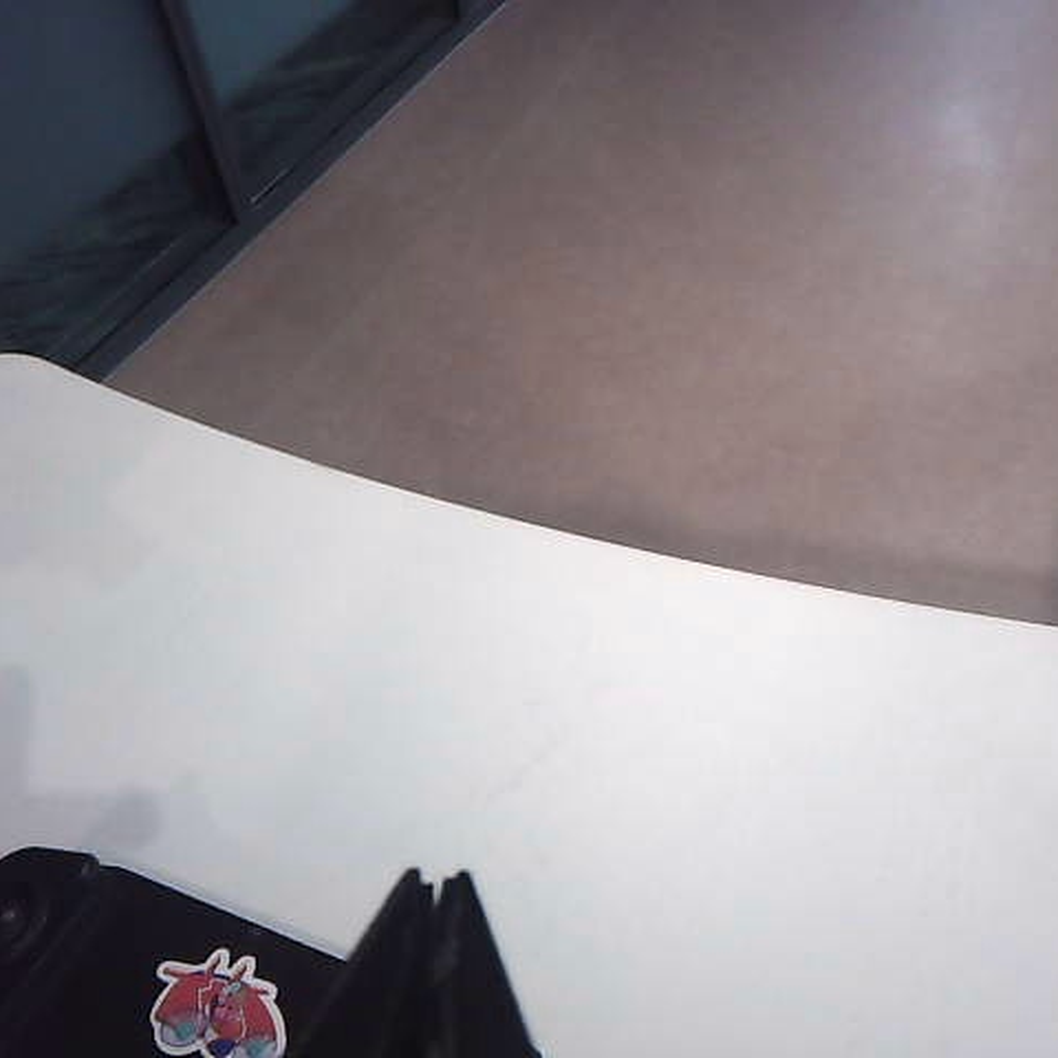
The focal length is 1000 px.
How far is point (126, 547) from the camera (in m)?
0.485
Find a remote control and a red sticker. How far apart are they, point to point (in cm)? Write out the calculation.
Remote control: pixel (60, 968), depth ≈ 32.4 cm
Red sticker: pixel (219, 1006), depth ≈ 31.8 cm
Gap in the image plane ≈ 5.4 cm
Depth gap = 32.4 − 31.8 = 0.6 cm
Straight-line distance = √(gap in the image plane² + depth gap²) = √(5.4² + 0.6²) = 5.4 cm
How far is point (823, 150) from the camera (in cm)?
206.7
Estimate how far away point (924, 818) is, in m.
0.368
